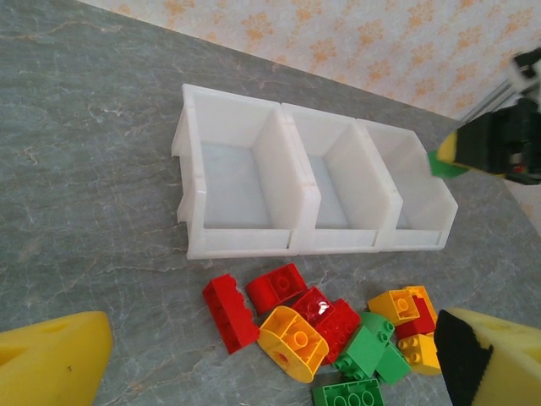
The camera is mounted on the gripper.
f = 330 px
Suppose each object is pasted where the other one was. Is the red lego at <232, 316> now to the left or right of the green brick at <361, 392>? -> right
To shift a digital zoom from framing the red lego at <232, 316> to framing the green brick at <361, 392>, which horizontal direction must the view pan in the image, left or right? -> right
